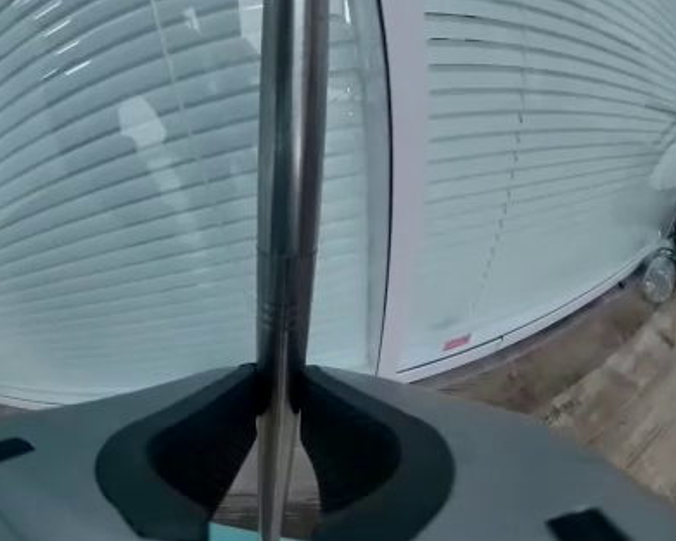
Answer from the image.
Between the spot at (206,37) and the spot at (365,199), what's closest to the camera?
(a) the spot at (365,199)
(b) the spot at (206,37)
b
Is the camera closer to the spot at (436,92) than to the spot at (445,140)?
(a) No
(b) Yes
b
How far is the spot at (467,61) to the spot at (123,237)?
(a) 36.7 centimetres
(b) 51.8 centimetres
a
